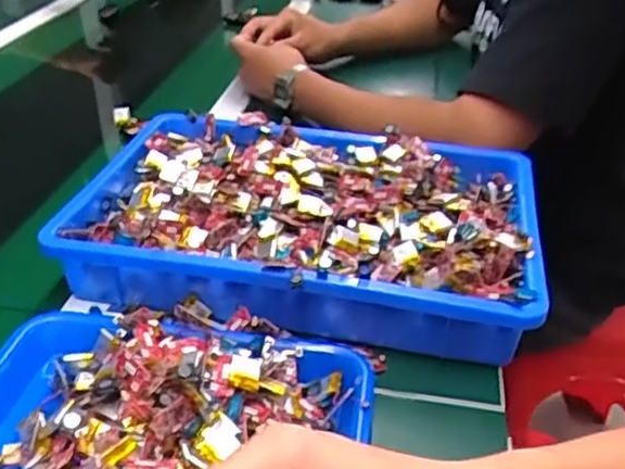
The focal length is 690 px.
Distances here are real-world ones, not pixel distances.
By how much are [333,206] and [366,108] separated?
9.61 inches

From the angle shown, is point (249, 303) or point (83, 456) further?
point (249, 303)

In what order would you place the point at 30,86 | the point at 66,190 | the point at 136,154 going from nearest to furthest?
the point at 136,154, the point at 30,86, the point at 66,190

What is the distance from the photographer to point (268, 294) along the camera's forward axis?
1.628 ft

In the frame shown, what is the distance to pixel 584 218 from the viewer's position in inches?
34.47

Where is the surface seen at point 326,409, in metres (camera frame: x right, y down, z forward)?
(0.009, 0.115, 0.450)

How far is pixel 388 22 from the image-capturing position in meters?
1.00

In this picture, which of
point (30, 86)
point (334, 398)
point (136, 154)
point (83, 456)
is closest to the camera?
point (83, 456)

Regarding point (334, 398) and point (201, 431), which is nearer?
point (201, 431)

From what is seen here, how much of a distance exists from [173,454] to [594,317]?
0.70m

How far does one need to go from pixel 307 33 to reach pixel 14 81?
61.8cm

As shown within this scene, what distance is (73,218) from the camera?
556 mm

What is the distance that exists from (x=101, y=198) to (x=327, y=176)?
199 millimetres

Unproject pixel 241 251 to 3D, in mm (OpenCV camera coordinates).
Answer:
(-55, 13, 533)

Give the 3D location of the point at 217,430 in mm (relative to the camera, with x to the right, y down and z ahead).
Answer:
(-56, 115, 404)

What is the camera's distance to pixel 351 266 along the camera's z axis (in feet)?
1.71

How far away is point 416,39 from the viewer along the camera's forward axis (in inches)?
40.73

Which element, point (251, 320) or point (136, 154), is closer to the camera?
point (251, 320)

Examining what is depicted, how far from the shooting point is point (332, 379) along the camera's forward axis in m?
0.46

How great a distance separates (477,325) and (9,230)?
128.4cm

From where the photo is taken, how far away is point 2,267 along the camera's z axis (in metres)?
1.52

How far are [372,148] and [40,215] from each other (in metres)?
1.08

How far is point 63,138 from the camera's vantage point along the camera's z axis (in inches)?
54.45
